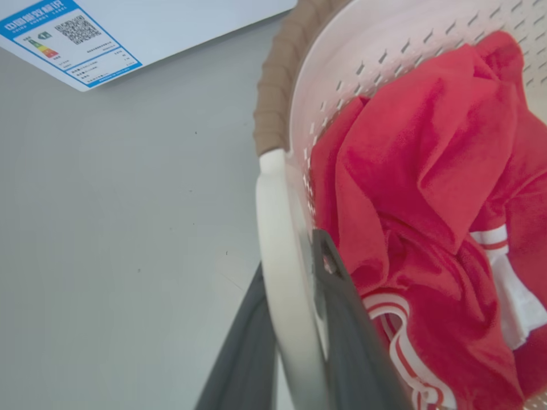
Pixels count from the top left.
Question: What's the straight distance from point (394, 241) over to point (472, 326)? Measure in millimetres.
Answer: 59 mm

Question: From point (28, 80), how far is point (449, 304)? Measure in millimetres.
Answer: 359 mm

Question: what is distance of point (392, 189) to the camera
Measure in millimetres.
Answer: 147 mm

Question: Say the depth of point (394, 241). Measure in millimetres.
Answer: 151 mm

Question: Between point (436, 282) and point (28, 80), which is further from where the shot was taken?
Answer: point (28, 80)

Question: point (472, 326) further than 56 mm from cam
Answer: yes

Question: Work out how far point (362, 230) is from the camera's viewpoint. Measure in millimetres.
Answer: 137 mm

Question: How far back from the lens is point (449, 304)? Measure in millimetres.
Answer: 137 mm

